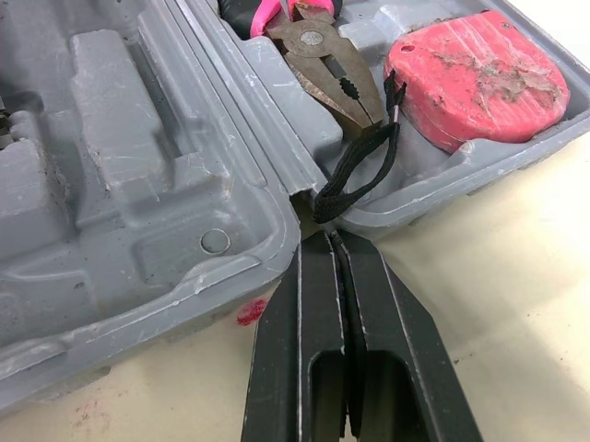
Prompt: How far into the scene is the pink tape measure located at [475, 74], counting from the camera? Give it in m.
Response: 0.124 meters

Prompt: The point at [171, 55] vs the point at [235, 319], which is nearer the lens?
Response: the point at [235, 319]

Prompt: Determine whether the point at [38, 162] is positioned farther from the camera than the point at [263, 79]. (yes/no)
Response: no

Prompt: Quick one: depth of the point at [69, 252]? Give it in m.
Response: 0.092 meters

